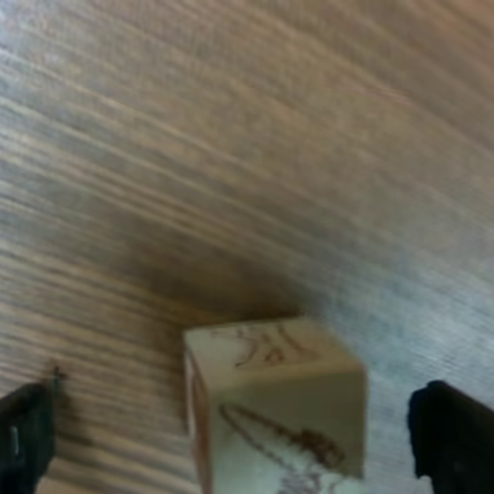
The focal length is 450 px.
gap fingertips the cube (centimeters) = 2.5
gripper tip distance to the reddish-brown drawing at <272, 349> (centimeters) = 1.8
